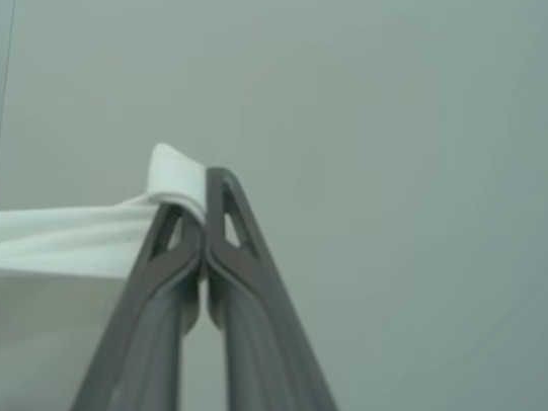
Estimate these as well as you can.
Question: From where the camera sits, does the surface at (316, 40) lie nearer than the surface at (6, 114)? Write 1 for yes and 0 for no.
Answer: 0

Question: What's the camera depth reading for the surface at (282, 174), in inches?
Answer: 22.5 in

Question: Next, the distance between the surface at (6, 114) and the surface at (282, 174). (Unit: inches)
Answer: 12.0 in

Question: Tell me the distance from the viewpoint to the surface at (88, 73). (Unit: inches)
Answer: 19.8 in

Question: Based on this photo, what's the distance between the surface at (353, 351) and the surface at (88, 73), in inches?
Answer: 16.5 in

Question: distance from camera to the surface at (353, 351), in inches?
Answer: 23.3 in

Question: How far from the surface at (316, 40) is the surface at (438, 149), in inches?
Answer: 7.3 in

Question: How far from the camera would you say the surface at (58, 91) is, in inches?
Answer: 19.3 in

